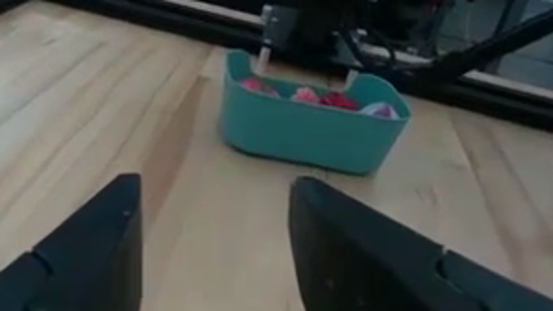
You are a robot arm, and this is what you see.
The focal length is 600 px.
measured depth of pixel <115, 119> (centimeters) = 50.1
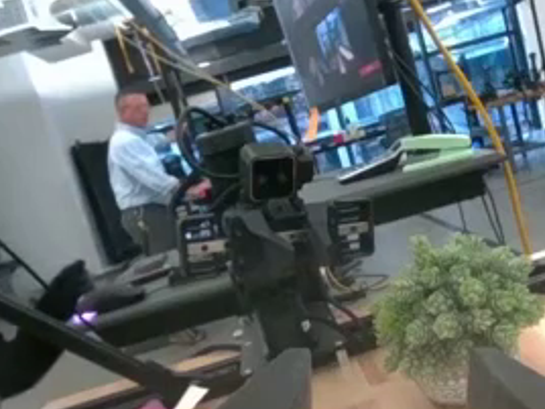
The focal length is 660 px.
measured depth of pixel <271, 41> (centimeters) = 504.7
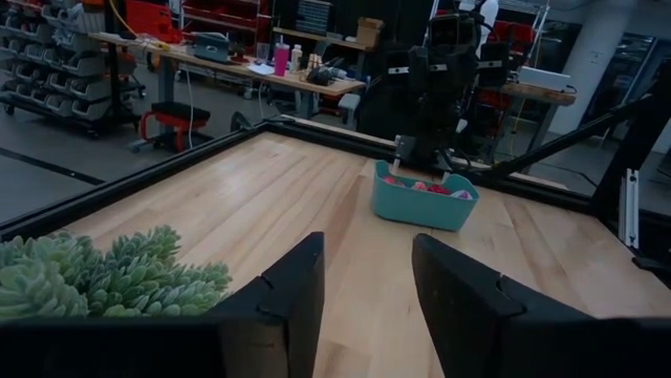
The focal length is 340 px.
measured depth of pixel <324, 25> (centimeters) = 461.9
